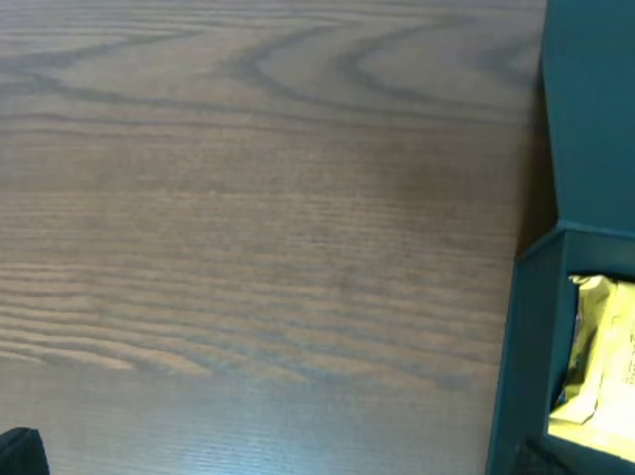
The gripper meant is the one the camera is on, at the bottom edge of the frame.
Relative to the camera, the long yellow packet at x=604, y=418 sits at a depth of 0.30 m.
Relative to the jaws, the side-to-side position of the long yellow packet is 0.20 m to the right.
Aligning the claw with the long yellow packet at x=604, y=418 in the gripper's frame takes 0.20 m to the right and 0.14 m down.
